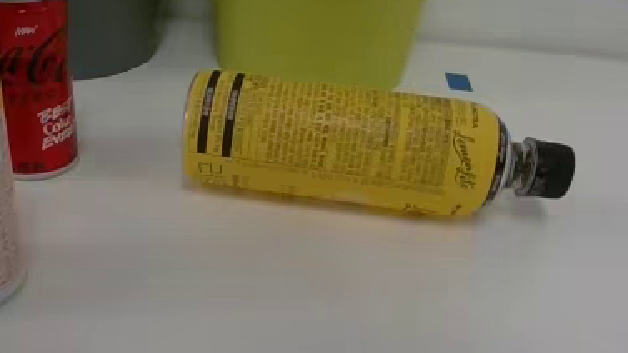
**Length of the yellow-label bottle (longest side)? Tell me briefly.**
close to 20.5cm

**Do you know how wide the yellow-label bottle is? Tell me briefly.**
6.3cm

